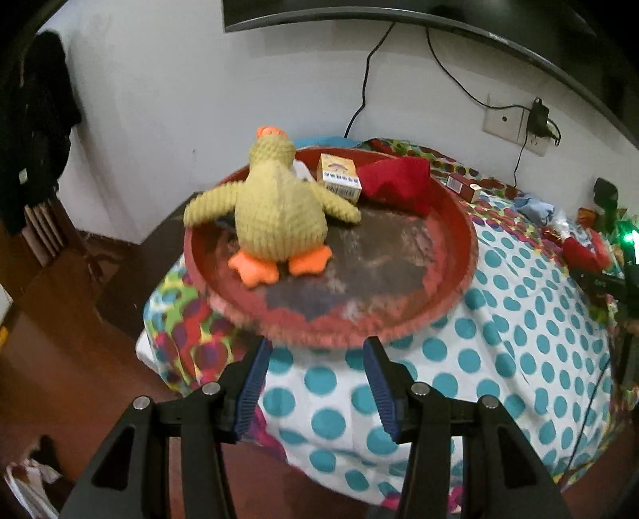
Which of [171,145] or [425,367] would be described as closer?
[425,367]

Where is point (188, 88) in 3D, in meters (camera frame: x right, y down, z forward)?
(-0.339, -0.501, 0.448)

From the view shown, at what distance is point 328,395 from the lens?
16.7 cm

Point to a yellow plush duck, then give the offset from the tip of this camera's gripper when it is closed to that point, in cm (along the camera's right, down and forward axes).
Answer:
(280, 208), offset (-3.0, -9.3, 7.4)

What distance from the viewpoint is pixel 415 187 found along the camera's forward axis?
10.42 inches

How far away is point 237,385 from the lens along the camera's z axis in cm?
7.8

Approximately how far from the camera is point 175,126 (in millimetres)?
546

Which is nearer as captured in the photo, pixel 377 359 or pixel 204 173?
pixel 377 359

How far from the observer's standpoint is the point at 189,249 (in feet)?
0.725

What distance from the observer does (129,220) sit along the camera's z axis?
98.4 cm

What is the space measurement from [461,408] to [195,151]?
791 millimetres

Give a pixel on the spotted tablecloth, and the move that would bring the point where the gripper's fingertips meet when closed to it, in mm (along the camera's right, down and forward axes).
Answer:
(519,319), offset (224, 14, 66)

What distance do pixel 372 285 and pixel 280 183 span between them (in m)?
0.132

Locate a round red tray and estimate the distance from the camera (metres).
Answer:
(459, 224), 0.248 metres

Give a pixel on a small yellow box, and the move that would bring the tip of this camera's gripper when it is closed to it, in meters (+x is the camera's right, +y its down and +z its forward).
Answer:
(340, 176), offset (0.032, -0.161, 0.164)

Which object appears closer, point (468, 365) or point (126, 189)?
point (468, 365)

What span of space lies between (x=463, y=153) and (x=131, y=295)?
773 millimetres

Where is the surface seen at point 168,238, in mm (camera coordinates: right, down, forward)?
(-377, -96, 547)

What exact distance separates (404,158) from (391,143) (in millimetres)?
214

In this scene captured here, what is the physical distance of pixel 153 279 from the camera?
17.74 inches

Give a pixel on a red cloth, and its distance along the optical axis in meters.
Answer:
(395, 184), 0.273 meters

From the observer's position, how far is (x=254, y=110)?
0.476 meters
